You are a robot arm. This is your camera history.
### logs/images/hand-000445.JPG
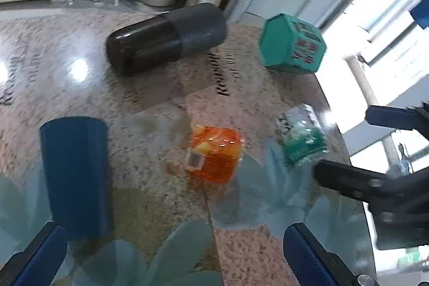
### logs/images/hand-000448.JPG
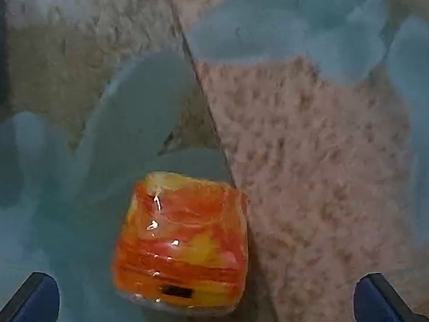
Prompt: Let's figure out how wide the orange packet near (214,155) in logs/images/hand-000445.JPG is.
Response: 5.6 cm.

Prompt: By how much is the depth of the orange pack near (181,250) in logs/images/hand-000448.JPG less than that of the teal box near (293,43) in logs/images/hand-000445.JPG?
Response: 22.8 cm.

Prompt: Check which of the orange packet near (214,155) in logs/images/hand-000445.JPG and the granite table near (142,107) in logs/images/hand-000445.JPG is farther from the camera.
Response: The granite table.

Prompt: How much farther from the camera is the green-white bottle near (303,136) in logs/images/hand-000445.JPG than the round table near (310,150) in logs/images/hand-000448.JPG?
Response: 11.1 cm.

